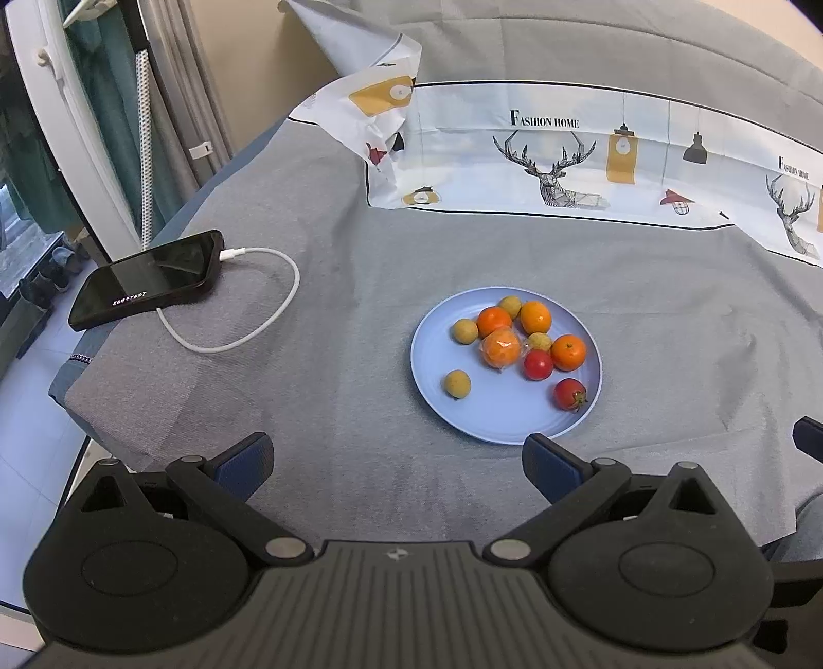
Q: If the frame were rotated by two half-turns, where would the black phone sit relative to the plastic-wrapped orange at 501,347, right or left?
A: left
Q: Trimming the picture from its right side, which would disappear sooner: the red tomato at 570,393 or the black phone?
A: the red tomato
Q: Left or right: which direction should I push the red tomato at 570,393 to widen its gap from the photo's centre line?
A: right
